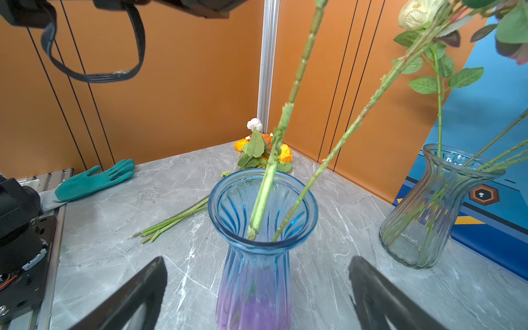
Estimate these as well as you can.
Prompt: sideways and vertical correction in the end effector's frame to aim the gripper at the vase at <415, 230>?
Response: It's 303 millimetres right and 186 millimetres down.

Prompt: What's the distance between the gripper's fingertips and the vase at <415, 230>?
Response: About 411 millimetres from the vase at <415, 230>.

